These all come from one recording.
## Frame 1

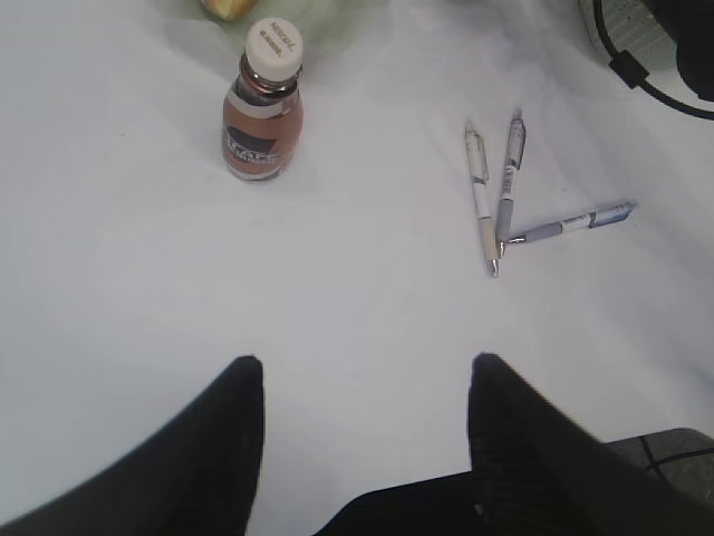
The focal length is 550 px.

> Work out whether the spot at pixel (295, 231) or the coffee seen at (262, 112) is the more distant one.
the spot at pixel (295, 231)
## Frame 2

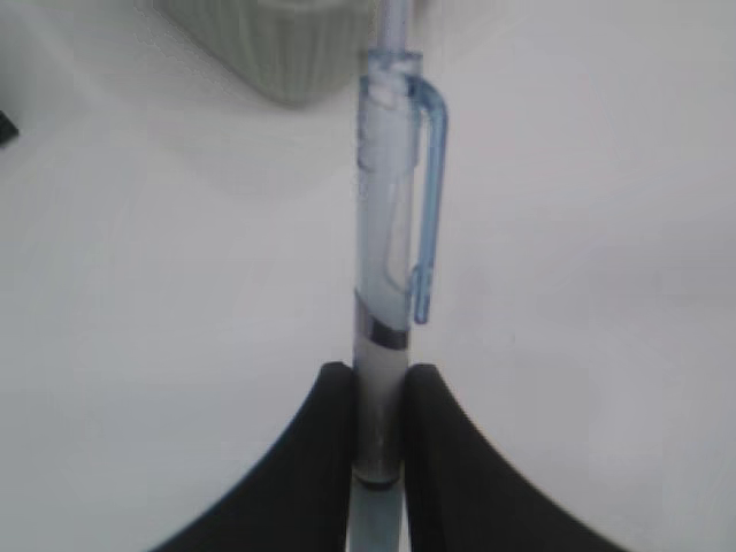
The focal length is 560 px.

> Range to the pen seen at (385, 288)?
10.7 cm
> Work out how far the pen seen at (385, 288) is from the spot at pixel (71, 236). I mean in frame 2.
21.1 cm
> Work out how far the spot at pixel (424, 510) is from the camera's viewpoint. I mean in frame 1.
43.9 cm
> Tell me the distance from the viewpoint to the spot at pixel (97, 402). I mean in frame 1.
39.9 cm
